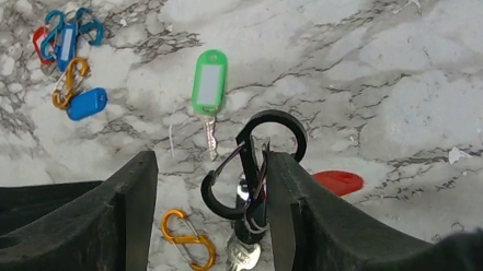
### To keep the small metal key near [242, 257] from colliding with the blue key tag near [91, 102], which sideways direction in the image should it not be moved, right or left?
left

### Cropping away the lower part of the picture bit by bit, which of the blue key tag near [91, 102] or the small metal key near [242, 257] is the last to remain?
the blue key tag

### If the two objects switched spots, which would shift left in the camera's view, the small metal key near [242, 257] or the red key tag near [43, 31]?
the small metal key

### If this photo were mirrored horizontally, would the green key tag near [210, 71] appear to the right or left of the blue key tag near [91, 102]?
left

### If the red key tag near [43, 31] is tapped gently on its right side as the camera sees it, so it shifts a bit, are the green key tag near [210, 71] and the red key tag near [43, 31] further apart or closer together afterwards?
further apart

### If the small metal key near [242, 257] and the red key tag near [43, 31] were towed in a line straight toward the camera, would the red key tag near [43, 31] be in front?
no

